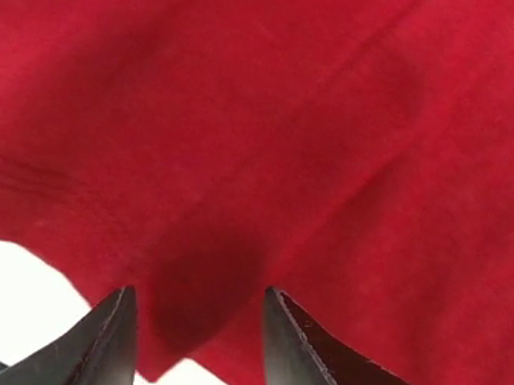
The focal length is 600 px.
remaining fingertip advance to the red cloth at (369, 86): 0.03 meters
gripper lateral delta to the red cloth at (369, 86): 0.04 meters right
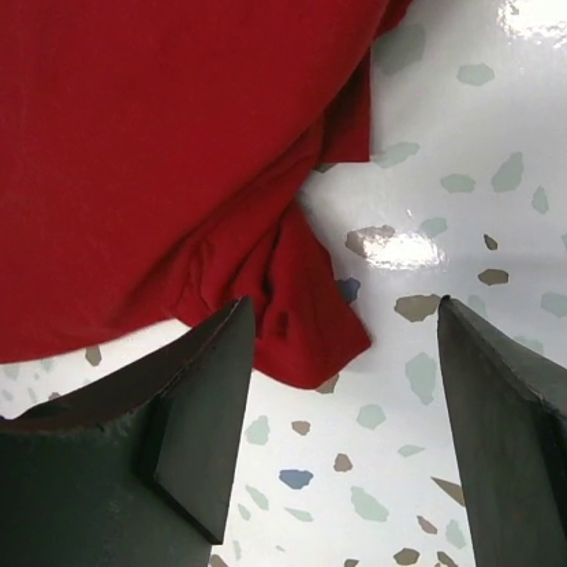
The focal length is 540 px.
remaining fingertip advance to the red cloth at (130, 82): 0.09 meters
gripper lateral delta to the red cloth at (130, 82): 0.08 meters left
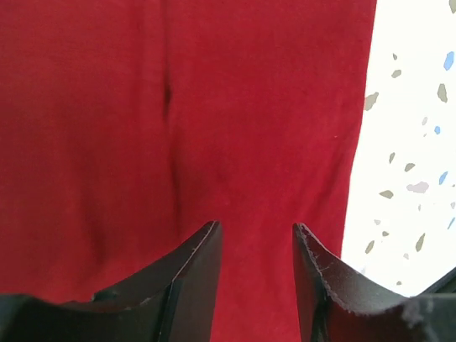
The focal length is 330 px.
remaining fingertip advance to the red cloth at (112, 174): 0.03 meters
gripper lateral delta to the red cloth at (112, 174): 0.07 meters left
